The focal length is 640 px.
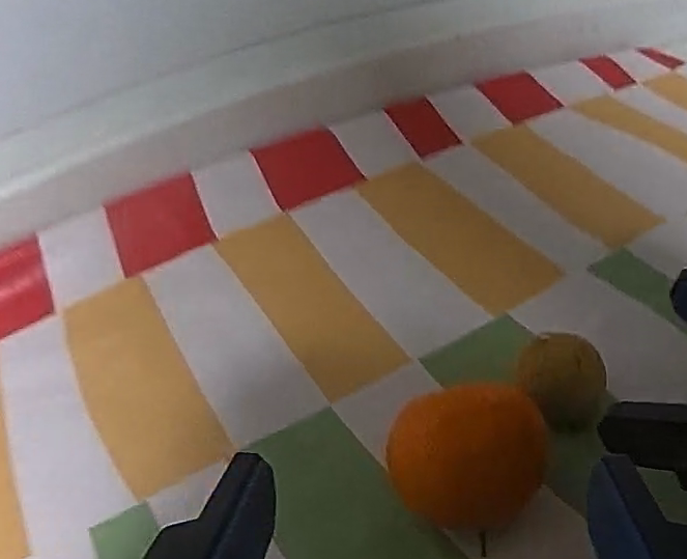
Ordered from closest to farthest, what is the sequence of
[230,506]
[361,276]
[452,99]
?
[230,506] < [361,276] < [452,99]

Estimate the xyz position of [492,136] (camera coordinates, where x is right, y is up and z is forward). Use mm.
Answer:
(77, 76, 322)

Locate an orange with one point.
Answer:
(466, 455)

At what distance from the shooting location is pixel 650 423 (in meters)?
0.122

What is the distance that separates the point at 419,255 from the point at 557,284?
0.056m

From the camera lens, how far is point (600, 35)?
1.263 feet

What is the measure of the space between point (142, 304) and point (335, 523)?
0.127 m

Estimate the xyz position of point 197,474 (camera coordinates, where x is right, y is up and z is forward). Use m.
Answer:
(-0.045, -0.057, 0.180)

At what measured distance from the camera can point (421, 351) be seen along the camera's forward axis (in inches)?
8.23

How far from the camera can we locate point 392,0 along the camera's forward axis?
0.319m

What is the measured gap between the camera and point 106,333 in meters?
0.235

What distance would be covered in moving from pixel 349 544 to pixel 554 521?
0.179 ft

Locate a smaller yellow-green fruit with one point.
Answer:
[563,380]

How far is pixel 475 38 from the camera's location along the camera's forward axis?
0.340 m

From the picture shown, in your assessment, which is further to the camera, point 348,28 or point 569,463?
point 348,28

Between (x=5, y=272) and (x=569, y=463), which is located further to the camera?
(x=5, y=272)

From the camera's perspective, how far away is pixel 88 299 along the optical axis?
25.3 cm

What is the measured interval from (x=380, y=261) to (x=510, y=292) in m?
0.053

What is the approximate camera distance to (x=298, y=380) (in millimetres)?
206
